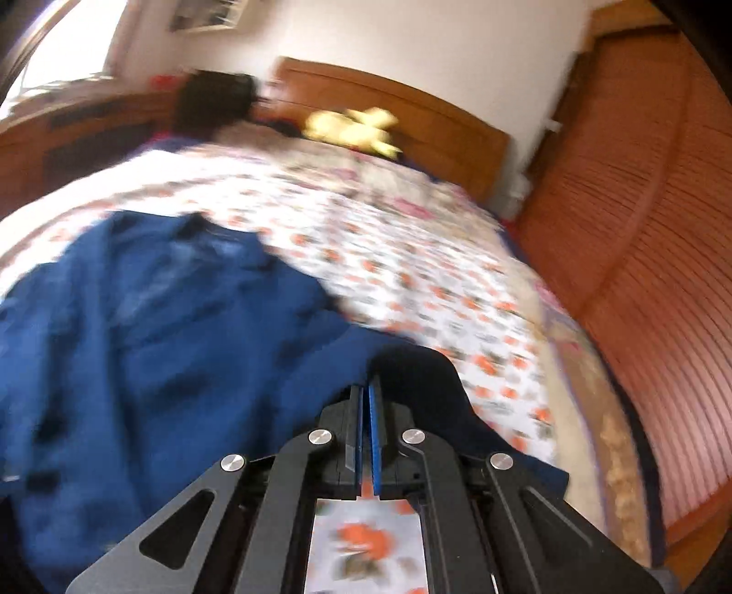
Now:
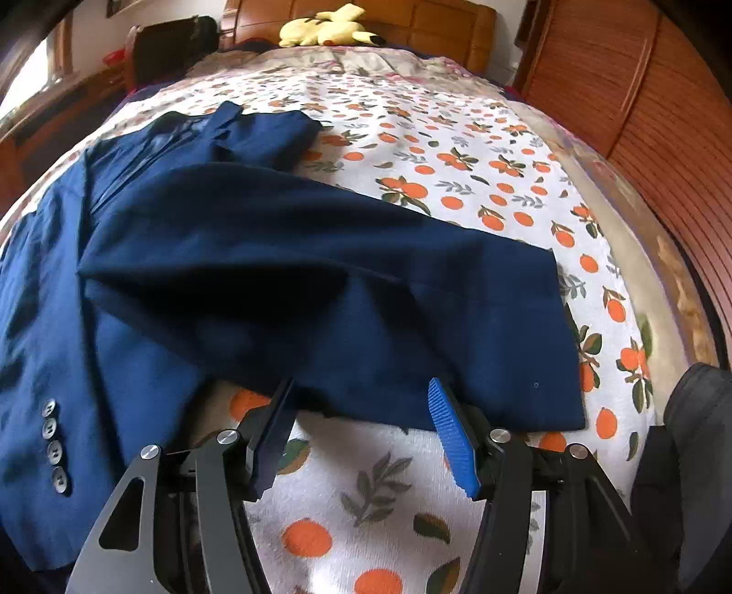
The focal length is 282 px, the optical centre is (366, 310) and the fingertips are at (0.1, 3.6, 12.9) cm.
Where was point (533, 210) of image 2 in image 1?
[499, 417]
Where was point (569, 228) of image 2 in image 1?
[525, 433]
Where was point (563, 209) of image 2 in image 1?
[525, 414]
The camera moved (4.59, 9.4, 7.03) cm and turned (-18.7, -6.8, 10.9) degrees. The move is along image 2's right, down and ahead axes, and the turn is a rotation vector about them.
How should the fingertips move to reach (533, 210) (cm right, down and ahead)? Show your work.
In image 1: (499, 417)
Lens distortion: too large to triangulate
Depth ≈ 22.8 cm
Right of the camera ≈ 16.4 cm
Down from the camera ≈ -9.9 cm
Offset = (right, down, depth) - fingertips = (16.4, -9.9, 22.8) - (0.1, 3.6, 12.9) = (16.3, -13.5, 9.9) cm
Between the fingers? no
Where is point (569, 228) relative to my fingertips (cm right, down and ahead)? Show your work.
In image 1: (525, 433)
Lens distortion: too large to triangulate
Depth ≈ 21.0 cm
Right of the camera ≈ 19.5 cm
Down from the camera ≈ -7.9 cm
Offset = (right, down, depth) - fingertips = (19.5, -7.9, 21.0) - (0.1, 3.6, 12.9) = (19.4, -11.5, 8.1) cm
Between the fingers? no
